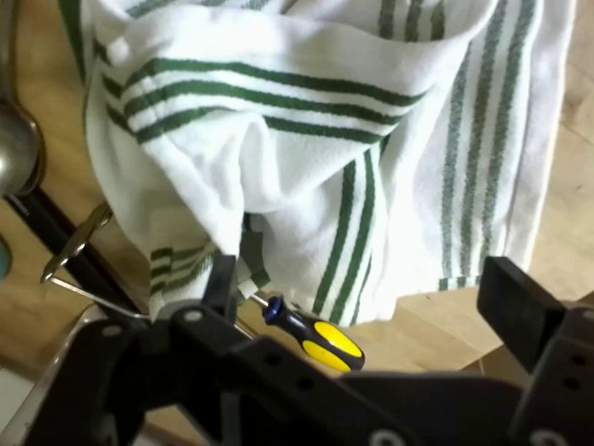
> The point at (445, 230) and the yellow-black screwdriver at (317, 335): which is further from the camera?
I'd go with the yellow-black screwdriver at (317, 335).
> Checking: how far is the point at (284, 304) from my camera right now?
Its depth is about 35.2 centimeters.
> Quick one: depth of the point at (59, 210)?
Depth: 33.2 centimeters.
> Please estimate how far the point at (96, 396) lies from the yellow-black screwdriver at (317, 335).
roughly 28.3 centimeters
